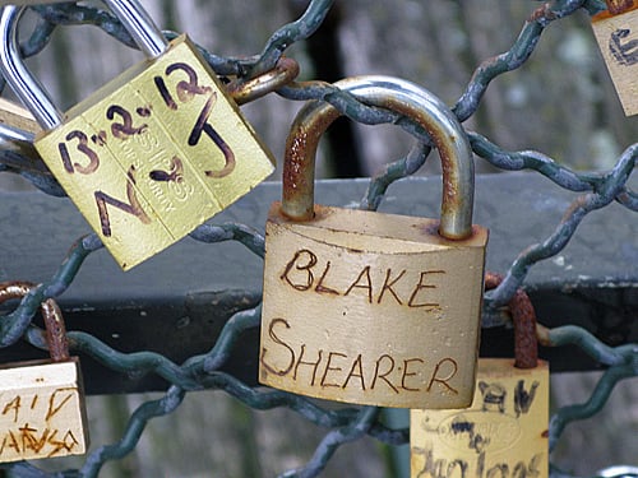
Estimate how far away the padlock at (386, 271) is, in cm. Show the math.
Endpoints: (373, 76), (373, 405)
True size ≈ 7.0 cm
Size in the image = 405 − 76 = 329 px
Focal length ≈ 2520 px
Depth = focal length × true size ÷ size in the image = 2520 × 7.0 ÷ 329 = 53.6 cm
